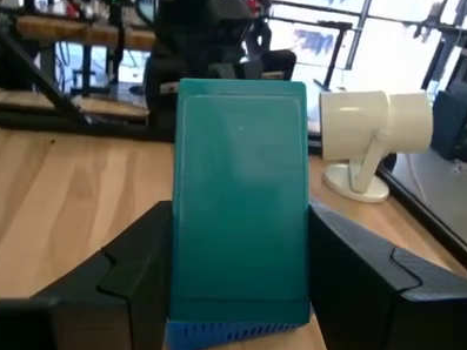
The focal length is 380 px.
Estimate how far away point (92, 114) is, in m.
0.659
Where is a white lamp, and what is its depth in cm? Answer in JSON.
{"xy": [377, 123], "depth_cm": 53.9}
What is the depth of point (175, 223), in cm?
9.7
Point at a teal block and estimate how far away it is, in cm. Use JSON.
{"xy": [240, 145], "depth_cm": 10.1}
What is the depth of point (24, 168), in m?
0.519
